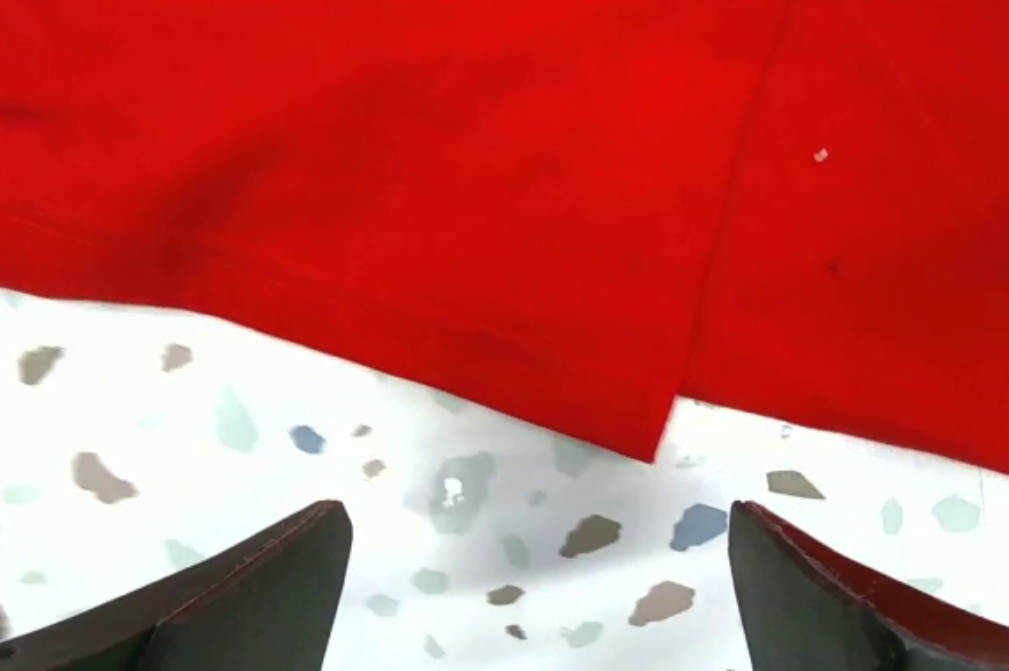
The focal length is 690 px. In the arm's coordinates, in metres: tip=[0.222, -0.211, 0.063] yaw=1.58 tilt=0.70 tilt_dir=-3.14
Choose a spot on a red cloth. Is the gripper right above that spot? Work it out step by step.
Red cloth: at (559, 201)
Going straight down, the gripper lands at: (542, 464)
Error right in the image: about 0.005 m
Error up in the image: about 0.074 m
Image right, in the arm's axes = (cos(yaw), sin(yaw)) = (cos(1.58), sin(1.58)) = (-0.009, 1.000)
Image up, in the arm's axes = (-sin(yaw), cos(yaw)) = (-1.000, -0.009)
Move = error right * image right + error up * image up = 0.005 * (-0.009, 1.000) + 0.074 * (-1.000, -0.009) = (-0.074, 0.004) m
New position = tip + move = (0.222, -0.211) + (-0.074, 0.004) = (0.148, -0.207) m
Length of the move = sqrt((-0.074)^2 + 0.004^2) = 0.074 m
Lined up (within 0.02 m)? 0.074 >= 0.02, so no
